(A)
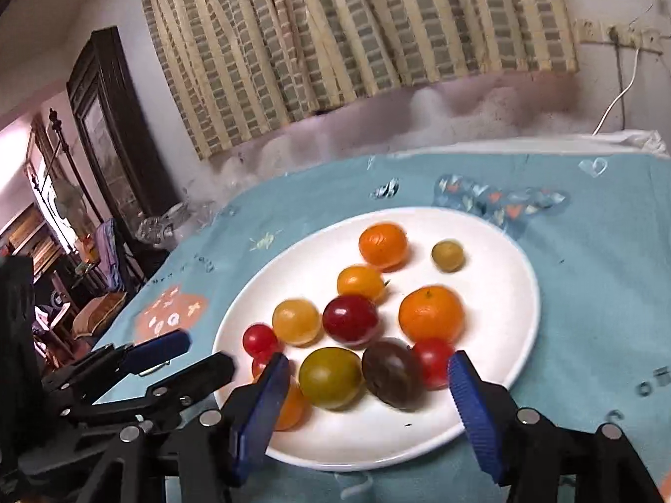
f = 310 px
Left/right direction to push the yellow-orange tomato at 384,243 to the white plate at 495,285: right.
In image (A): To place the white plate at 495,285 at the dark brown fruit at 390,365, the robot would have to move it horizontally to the left in the image.
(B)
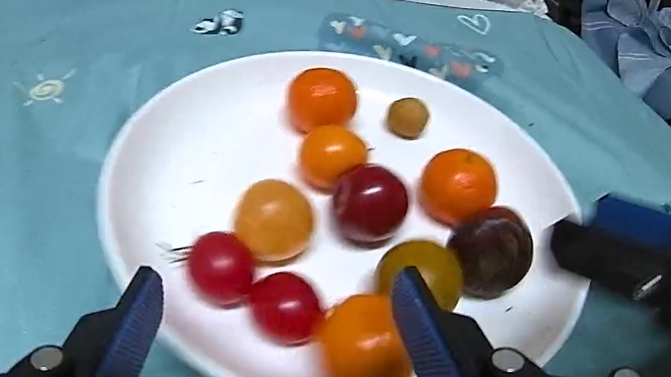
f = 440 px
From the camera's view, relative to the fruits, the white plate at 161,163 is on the left.
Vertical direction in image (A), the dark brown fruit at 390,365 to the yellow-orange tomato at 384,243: up.
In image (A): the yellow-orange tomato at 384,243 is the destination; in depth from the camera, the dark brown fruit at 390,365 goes farther
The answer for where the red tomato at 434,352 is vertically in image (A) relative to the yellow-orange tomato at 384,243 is down.
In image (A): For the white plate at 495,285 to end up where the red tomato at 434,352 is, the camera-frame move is 0.057 m to the left, 0.038 m down and 0.047 m back.
